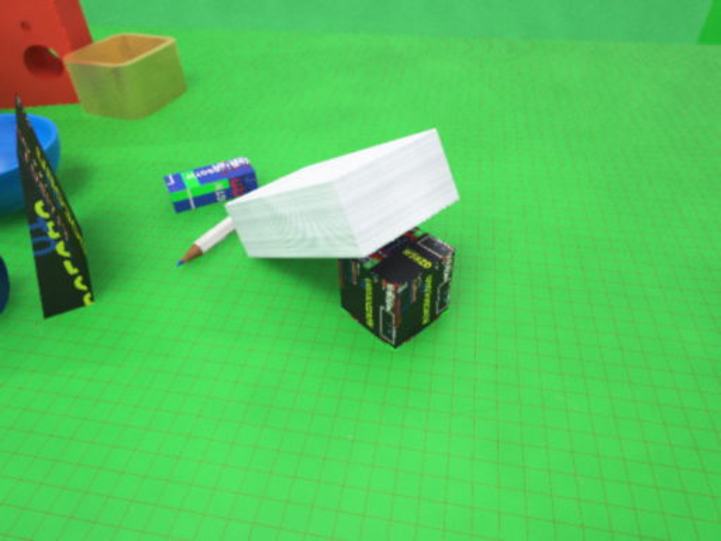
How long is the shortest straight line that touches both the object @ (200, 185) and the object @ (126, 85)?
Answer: ~0.15 m
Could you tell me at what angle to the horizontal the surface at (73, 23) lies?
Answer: ~90°
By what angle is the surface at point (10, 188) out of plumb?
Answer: ~19°
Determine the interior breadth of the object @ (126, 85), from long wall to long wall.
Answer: ~0.06 m
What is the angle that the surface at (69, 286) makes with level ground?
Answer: ~90°
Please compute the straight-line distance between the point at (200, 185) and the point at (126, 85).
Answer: ~0.17 m
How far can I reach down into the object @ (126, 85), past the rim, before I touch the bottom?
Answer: ~0.04 m
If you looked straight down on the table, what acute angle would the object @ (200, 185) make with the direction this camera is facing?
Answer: ~64°
